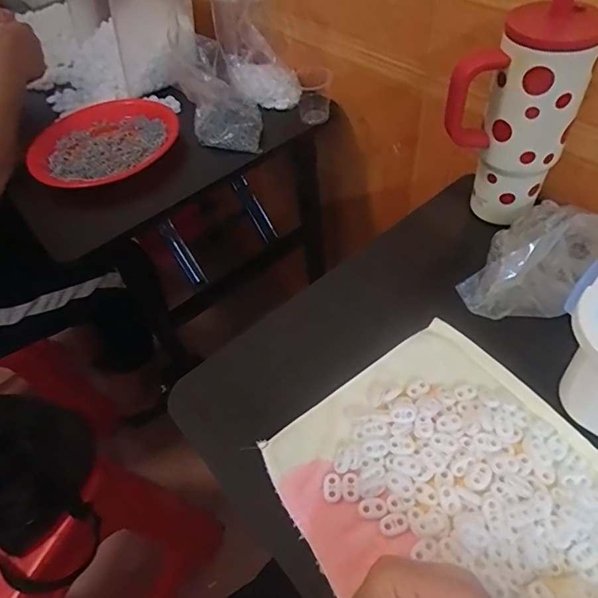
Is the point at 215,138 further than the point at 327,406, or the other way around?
the point at 215,138

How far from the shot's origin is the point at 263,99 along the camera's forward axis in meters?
0.811

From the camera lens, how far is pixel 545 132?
457 millimetres

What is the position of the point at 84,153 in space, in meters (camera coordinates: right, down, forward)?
(-0.356, -0.241, 0.774)

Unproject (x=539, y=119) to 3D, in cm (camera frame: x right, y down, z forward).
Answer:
(23.1, -17.2, 44.8)

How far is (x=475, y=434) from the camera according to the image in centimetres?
39.2

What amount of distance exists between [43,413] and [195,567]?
1.762 feet

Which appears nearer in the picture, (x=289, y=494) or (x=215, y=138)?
(x=289, y=494)

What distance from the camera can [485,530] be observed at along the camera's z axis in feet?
1.130

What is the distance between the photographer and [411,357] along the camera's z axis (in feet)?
1.504

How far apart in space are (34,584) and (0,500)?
0.132 metres

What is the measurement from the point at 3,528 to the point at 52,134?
626 millimetres

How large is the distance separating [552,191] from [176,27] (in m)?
0.585

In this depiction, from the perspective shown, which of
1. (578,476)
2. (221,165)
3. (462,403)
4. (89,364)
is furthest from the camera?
(89,364)

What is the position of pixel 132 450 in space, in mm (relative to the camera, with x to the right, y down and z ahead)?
(-455, 414, 1275)

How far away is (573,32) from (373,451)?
408mm

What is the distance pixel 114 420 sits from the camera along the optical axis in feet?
4.298

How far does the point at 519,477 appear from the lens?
36.7cm

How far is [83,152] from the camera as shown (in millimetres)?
775

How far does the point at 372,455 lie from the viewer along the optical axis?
0.392m

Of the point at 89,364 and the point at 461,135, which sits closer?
the point at 461,135

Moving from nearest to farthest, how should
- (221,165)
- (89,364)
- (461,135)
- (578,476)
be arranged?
(578,476) < (461,135) < (221,165) < (89,364)

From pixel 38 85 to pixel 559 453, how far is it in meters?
1.138
